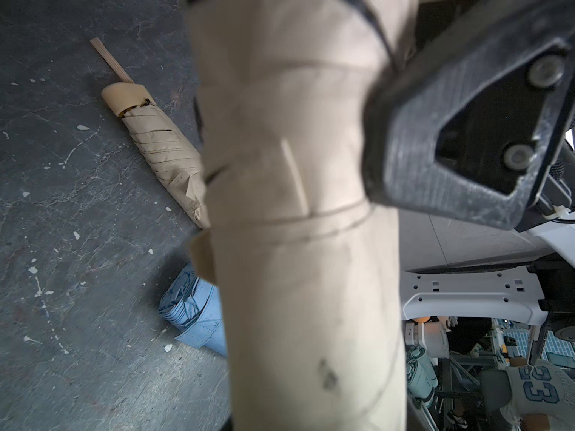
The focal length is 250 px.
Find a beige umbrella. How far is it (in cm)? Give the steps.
Pixel: (171, 156)
Opposite edges: (136, 144), (168, 117)
Size in the image = √((168 - 136)² + (144 - 117)²) = 42 px
True size ≈ 4.4 cm
Depth = focal length × true size / size in the image = 250 × 4.4 / 42 = 26.2 cm
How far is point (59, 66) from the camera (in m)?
0.25
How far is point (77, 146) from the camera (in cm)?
24.8
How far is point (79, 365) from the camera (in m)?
0.21
